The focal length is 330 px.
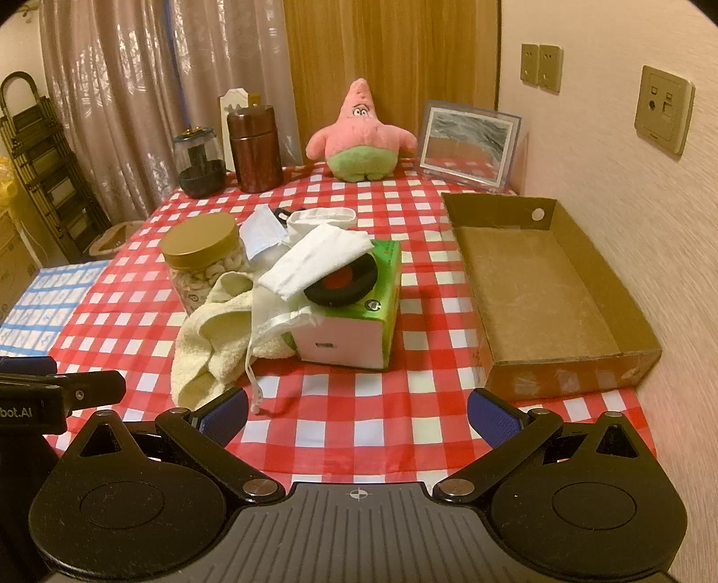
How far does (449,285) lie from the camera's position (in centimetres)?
43.1

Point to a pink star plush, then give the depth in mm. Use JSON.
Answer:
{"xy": [359, 135], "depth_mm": 615}

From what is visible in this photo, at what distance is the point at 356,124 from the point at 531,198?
376mm

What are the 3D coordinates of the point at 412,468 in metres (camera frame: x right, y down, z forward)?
(0.046, 0.135, 0.262)

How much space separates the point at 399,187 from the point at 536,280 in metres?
0.354

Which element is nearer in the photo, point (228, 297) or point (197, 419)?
point (197, 419)

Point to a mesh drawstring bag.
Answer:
(278, 322)

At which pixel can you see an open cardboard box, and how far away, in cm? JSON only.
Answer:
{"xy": [539, 287], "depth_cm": 41.2}

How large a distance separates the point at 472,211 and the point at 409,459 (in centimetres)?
40.0

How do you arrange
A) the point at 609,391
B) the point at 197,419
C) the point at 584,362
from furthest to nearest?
the point at 609,391 > the point at 584,362 > the point at 197,419

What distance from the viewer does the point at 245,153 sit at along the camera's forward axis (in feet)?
2.113

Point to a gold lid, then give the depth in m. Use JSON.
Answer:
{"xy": [202, 256], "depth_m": 0.308}

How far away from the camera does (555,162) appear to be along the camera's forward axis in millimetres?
460

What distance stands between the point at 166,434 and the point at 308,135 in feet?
2.722

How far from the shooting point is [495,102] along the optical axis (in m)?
0.660

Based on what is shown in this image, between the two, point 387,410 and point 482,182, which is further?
point 482,182

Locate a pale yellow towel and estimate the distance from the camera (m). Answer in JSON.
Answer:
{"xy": [211, 341], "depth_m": 0.326}

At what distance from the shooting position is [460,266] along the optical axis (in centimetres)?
38.3

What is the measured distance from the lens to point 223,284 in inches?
12.69

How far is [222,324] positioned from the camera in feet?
1.032

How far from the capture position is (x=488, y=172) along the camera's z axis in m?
0.600

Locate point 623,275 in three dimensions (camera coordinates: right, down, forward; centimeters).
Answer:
(32.8, -4.3, 31.9)
